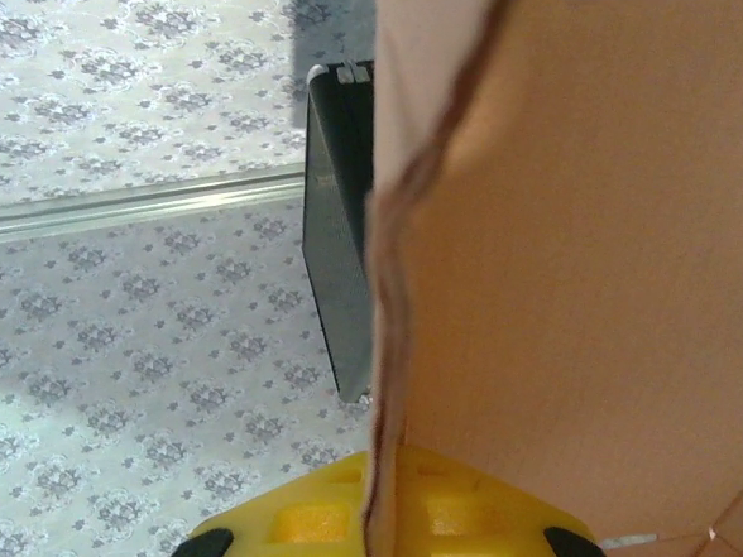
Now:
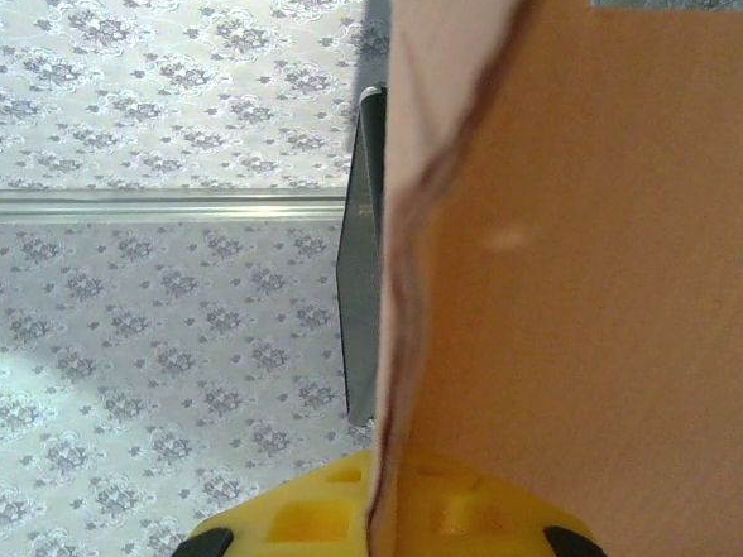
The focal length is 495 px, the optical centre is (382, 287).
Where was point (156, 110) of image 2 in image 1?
[84, 111]
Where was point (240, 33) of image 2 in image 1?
[163, 17]
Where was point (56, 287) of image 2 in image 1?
[9, 311]
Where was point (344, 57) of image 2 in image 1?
[278, 30]
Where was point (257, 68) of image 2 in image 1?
[187, 53]
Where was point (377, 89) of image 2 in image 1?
[323, 67]
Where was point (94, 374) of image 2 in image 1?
[70, 394]
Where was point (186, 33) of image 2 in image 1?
[103, 24]
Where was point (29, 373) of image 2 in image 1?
[0, 404]
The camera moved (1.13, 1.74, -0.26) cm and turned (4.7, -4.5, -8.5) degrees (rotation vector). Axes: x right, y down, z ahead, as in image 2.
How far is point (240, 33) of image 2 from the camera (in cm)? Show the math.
Match in image 1: (163, 17)
Lens distortion: small
Corrected for the turn = (163, 17) rotated by (-4.7, 4.5, 8.5) degrees = (252, 50)
Disparity in y = 50 - 33 = 17 px
Pixels from centre = 50 - 287 = -237 px
Depth = (focal length × move down - pixels from centre × move ahead) / disparity = (495 × 1.74 - (-237) × (-0.26)) / 17 = (861.3 - 61.62) / 17 = 799.68 / 17 = 47.0 cm
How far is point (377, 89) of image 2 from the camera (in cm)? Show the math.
Match in image 1: (323, 67)
Lens distortion: small
Corrected for the turn = (323, 67) rotated by (-4.7, 4.5, 8.5) degrees = (392, 111)
Disparity in y = 111 - 89 = 22 px
Pixels from centre = 111 - 287 = -176 px
Depth = (focal length × move down - pixels from centre × move ahead) / disparity = (495 × 1.74 - (-176) × (-0.26)) / 22 = (861.3 - 45.76) / 22 = 815.54 / 22 = 37.1 cm
